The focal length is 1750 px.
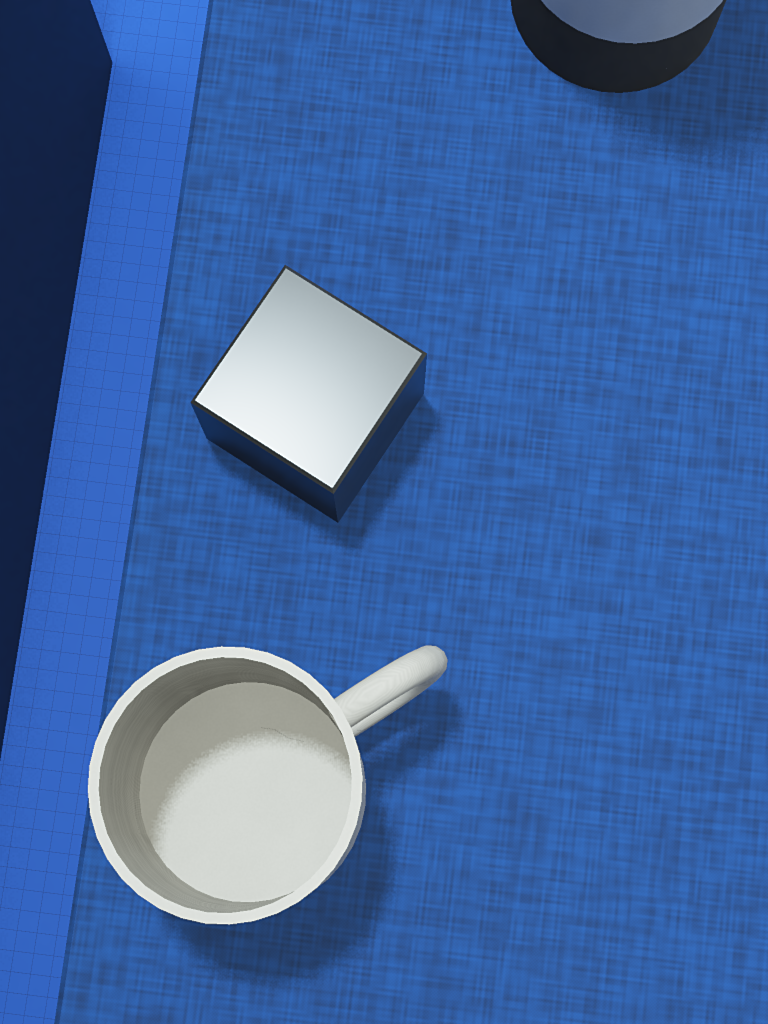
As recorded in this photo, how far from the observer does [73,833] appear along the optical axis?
1506 mm

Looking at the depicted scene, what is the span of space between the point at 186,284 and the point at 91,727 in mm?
966

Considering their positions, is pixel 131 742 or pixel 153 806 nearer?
pixel 131 742

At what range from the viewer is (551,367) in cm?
60.7

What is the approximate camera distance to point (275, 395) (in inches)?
21.63

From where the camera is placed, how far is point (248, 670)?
0.540 m

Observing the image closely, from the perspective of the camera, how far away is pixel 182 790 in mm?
576

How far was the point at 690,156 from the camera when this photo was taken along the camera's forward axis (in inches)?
24.43

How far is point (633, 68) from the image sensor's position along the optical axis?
605 mm

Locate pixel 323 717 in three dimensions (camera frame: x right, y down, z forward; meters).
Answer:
(-0.020, 0.068, 0.581)

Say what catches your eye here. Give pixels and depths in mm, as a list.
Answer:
- cube [311,393]: 549 mm

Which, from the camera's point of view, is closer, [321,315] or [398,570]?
[321,315]

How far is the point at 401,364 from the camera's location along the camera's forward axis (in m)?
0.551

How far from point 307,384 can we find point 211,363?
6.8 centimetres

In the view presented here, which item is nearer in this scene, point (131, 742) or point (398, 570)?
point (131, 742)

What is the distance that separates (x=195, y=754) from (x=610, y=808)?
138 mm

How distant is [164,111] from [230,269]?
1063 millimetres

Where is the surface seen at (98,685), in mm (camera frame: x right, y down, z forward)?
(-249, 151, 1529)
